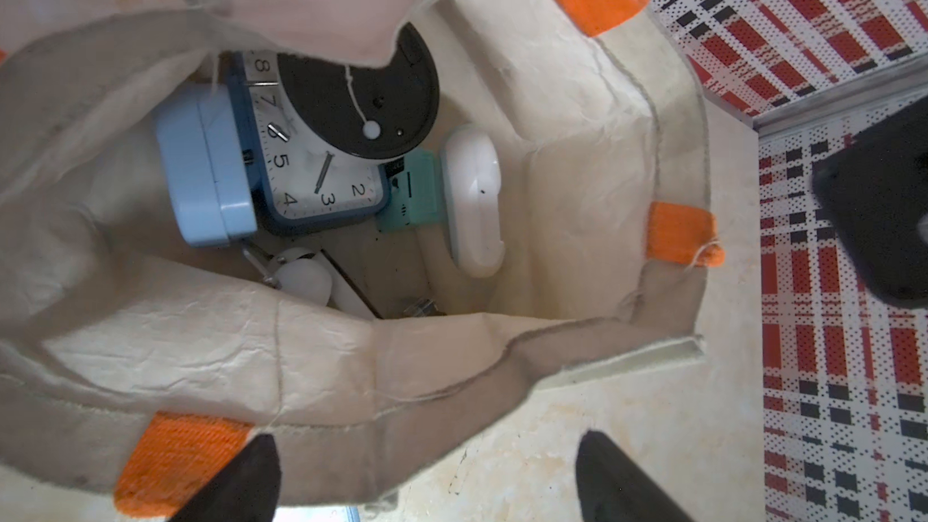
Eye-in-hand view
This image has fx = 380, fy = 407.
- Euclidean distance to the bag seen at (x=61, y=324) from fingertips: 17.1 cm
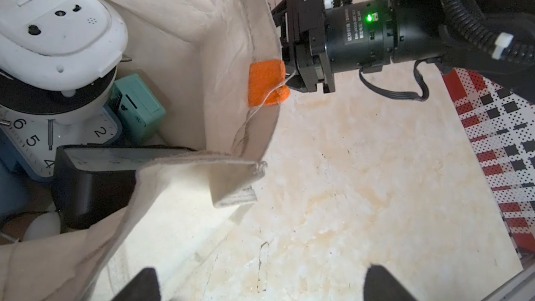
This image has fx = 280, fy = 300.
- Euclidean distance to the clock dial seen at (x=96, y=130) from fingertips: 29.8 cm
